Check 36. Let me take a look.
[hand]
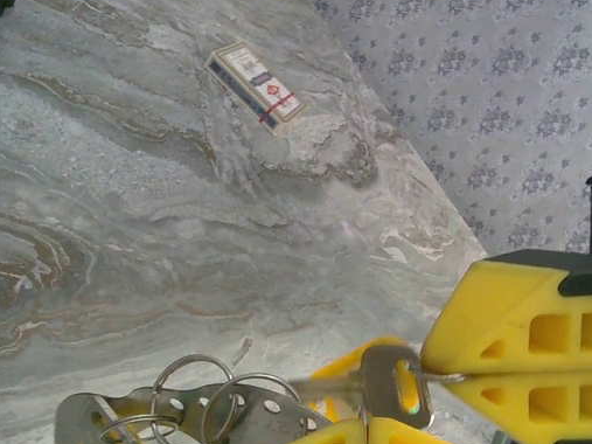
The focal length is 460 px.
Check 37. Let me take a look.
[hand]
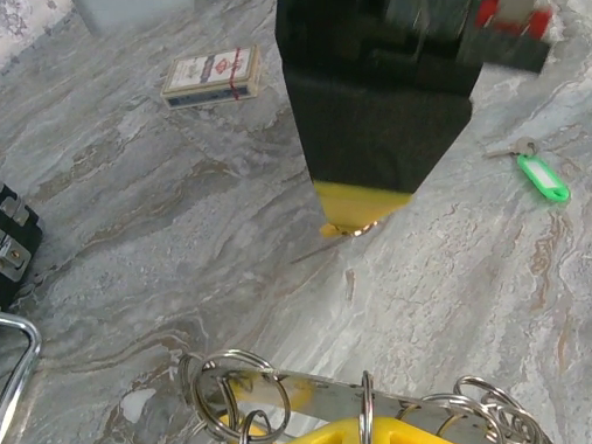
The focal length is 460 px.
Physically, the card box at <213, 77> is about 3.6 inches in length.
